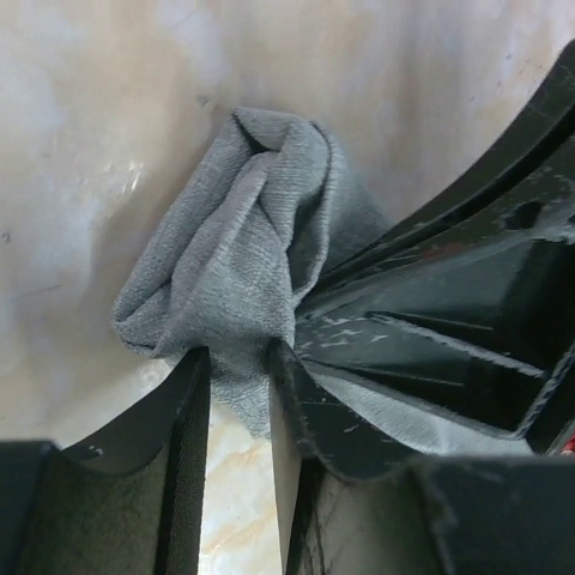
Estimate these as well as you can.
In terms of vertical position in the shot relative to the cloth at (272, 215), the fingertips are further down.
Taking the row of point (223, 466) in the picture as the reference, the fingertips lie above it.
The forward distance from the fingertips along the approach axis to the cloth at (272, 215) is 0.03 metres.
